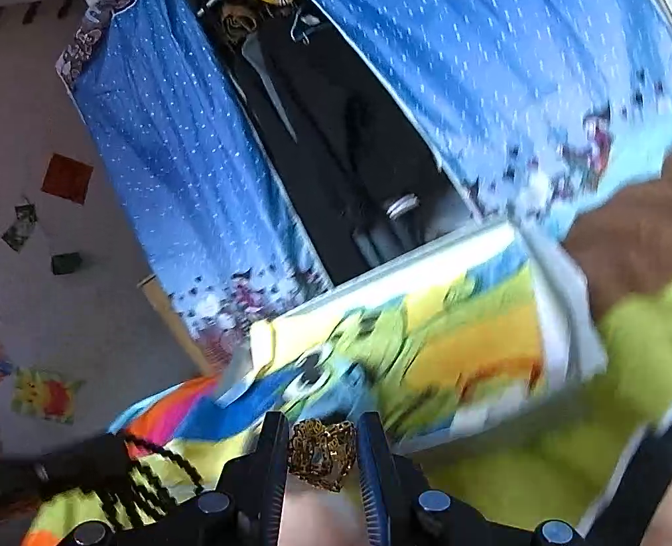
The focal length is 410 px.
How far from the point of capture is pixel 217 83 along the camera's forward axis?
95.4 cm

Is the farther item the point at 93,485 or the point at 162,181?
the point at 162,181

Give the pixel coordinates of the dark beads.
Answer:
[149,489]

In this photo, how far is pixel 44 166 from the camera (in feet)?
6.863

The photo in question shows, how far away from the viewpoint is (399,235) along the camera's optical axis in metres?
1.114

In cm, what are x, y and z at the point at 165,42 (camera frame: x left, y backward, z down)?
(46.7, -94.8, -66.9)

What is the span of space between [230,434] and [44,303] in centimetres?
211.9

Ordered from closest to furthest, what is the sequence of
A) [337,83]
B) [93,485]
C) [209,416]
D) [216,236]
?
1. [93,485]
2. [209,416]
3. [337,83]
4. [216,236]

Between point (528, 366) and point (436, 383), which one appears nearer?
point (528, 366)

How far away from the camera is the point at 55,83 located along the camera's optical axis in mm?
2299

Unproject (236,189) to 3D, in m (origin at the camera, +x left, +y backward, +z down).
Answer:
(0.269, -1.077, -0.232)

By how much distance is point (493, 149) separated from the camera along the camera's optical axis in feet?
2.662

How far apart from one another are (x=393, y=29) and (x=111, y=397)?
7.337 feet

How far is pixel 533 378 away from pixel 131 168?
1.363 meters

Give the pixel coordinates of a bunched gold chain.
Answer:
(322, 451)

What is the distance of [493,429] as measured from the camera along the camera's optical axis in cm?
18.9

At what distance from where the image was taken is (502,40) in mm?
710

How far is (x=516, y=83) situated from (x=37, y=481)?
0.941m

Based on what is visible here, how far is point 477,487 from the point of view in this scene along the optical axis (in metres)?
0.197
